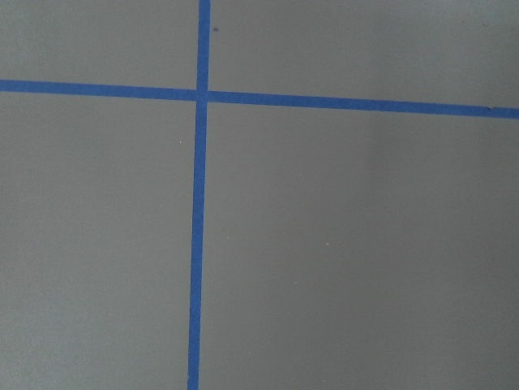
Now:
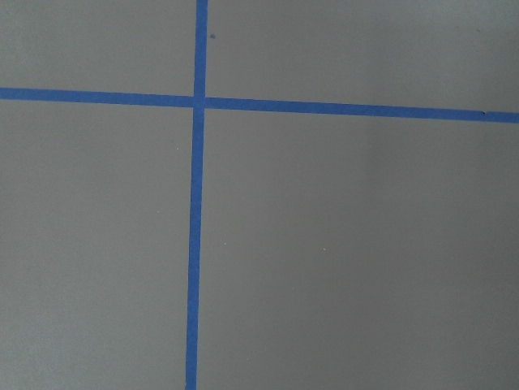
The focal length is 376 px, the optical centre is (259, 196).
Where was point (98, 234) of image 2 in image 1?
[100, 227]
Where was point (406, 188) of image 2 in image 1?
[409, 183]
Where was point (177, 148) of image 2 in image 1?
[179, 142]
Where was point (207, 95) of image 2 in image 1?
[210, 89]
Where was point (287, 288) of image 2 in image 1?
[289, 283]
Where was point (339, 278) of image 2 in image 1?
[341, 273]
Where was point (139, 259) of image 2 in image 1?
[141, 253]
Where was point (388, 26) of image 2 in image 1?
[393, 20]
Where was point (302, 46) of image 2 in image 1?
[307, 40]
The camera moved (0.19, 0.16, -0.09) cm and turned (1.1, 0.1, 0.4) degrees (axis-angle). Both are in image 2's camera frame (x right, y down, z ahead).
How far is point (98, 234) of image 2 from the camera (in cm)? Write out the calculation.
In image 1: (100, 227)
Lens distortion: small
Without the rotation = (100, 227) rotated by (-1.1, -0.1, -0.4) degrees = (99, 235)
Disparity in x = 99 - 98 = 1 px, too small to triangulate
Estimated depth: about 33.8 cm
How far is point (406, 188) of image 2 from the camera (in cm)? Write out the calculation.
In image 1: (409, 183)
Lens distortion: small
Without the rotation = (409, 183) rotated by (-1.1, -0.1, -0.4) degrees = (408, 189)
Disparity in x = 408 - 406 = 2 px, too small to triangulate
Estimated depth: about 35.5 cm
